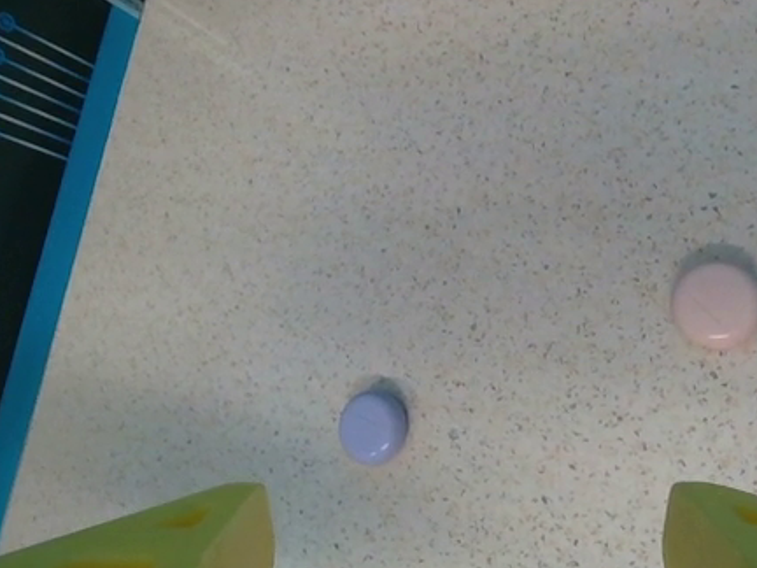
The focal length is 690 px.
[request] Nudging the pink case at column 719, row 304 so it sits further from the image's vertical centre line means moving it which way, right or left?
[reply] Right
[request] From the viewpoint of someone looking out from the camera, is the pink case at column 719, row 304 on their right or left?
[reply] Right
